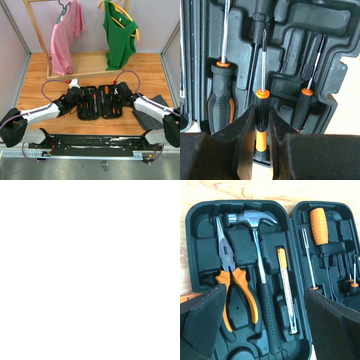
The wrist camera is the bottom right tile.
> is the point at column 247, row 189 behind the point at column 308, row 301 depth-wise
yes
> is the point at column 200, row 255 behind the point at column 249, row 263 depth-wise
no
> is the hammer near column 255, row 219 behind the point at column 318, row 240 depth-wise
no
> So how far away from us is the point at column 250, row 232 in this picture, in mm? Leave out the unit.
215
